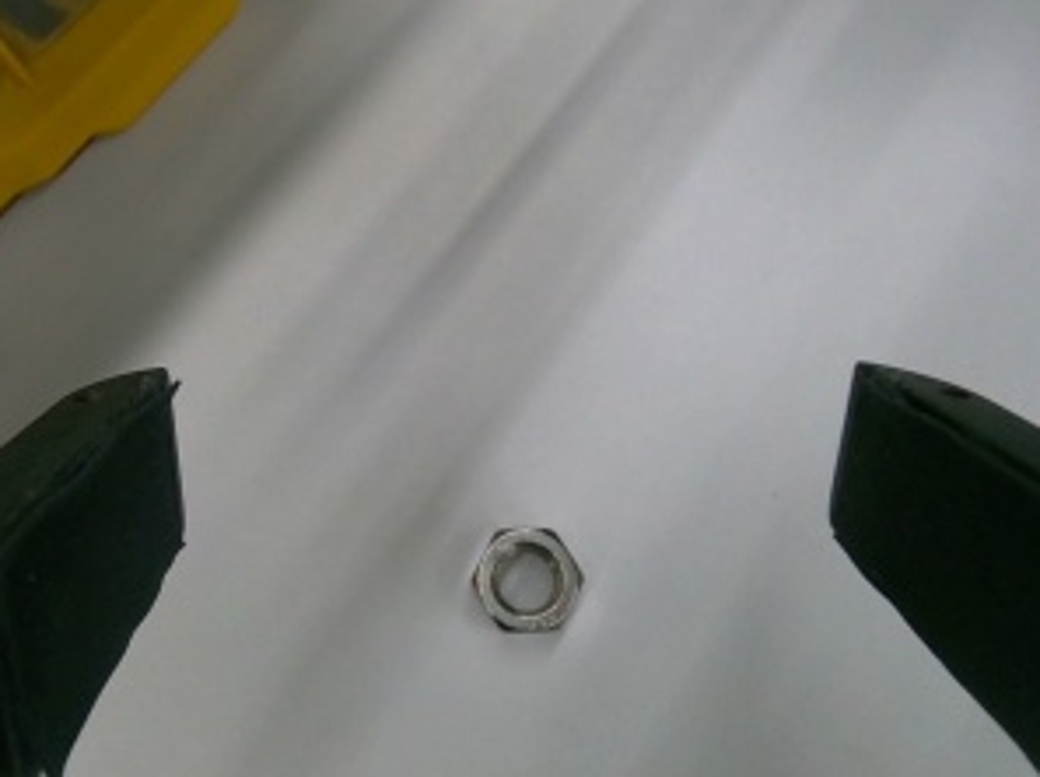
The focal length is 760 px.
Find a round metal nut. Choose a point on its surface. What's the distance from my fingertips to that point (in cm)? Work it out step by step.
Where the fingertips would meet: pixel (493, 407), depth ~ 11.4 cm
Round metal nut: pixel (516, 540), depth ~ 16.4 cm
Ahead = object depth - fingertip depth = 16.4 - 11.4 = 5.0 cm
Right of the fingertips ~ 0.9 cm
Down from the fingertips ~ 3.2 cm
Total distance = sqrt(ahead**2 + right**2 + down**2) = sqrt(5.0**2 + 0.9**2 + 3.2**2) = 6.0 cm
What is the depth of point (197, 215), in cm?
20.1
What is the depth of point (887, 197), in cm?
19.3
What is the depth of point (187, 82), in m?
0.215
